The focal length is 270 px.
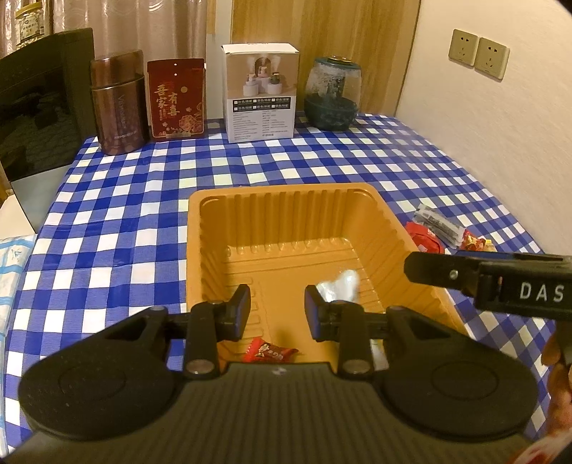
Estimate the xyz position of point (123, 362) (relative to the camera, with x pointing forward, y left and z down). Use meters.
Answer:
(0.055, 0.041, 0.035)

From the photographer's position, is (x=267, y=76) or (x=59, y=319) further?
(x=267, y=76)

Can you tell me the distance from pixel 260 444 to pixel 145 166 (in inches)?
17.67

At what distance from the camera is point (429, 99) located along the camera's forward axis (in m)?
0.571

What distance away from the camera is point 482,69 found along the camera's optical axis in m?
0.388

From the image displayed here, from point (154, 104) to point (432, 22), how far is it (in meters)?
0.692

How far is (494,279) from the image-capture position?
97mm

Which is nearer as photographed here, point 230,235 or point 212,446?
point 212,446

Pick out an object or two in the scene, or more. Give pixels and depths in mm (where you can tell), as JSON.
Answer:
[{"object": "white carton", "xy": [261, 93], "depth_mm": 430}, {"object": "glass jar", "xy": [333, 93]}, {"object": "red-wrapped candy", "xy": [270, 352], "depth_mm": 211}, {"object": "orange plastic tray", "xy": [286, 195], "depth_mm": 278}, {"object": "red pouch", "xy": [177, 100], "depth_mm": 420}, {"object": "table", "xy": [125, 214], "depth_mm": 314}]

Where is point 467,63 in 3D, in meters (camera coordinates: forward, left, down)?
(0.415, -0.428, -0.378)

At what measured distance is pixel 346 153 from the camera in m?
0.486

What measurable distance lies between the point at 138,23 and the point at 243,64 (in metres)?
0.281

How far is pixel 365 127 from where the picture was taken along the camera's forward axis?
0.602m

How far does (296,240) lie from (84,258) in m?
0.255

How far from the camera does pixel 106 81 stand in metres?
0.334

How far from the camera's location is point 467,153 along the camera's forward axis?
1.686ft

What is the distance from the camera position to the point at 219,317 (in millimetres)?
96

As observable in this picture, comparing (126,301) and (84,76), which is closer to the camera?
(126,301)
